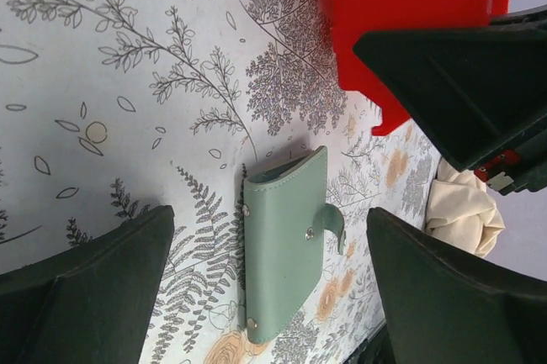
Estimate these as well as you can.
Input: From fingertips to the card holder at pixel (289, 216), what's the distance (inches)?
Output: 2.2 inches
